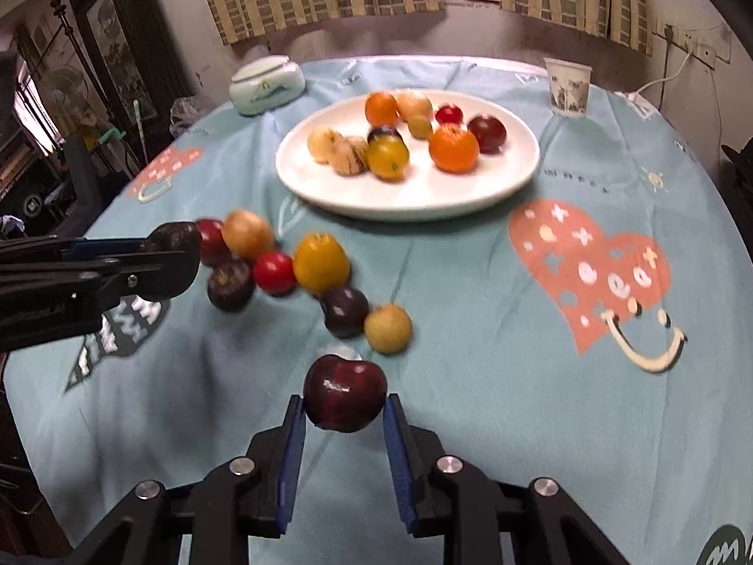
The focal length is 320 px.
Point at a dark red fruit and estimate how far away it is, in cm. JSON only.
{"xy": [344, 392], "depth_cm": 11.0}
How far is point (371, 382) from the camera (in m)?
0.113
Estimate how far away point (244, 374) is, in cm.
20.2
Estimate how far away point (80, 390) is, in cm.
22.6
